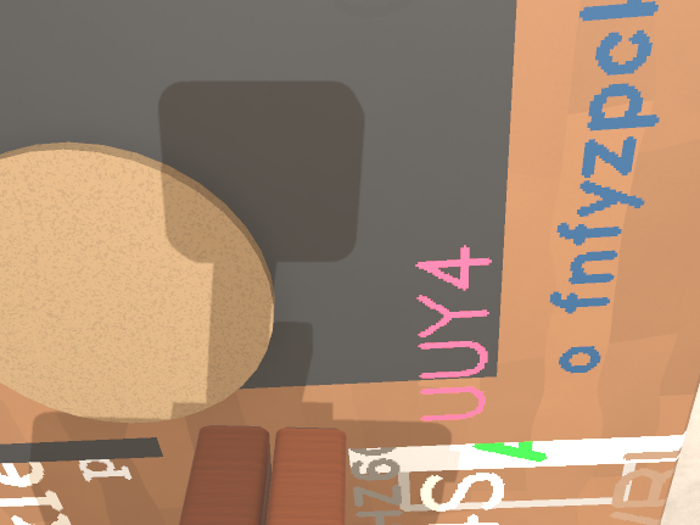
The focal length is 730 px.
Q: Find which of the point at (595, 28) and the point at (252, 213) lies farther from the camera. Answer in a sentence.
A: I'd go with the point at (252, 213).
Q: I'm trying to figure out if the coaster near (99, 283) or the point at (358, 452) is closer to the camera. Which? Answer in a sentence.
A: The coaster near (99, 283) is nearer the lens.
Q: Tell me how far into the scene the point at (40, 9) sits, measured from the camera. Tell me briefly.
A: Around 0.160 m.
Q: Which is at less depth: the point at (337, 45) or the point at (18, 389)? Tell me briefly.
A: Closer: the point at (337, 45)
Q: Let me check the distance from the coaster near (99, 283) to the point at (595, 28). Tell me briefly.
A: About 0.141 m.
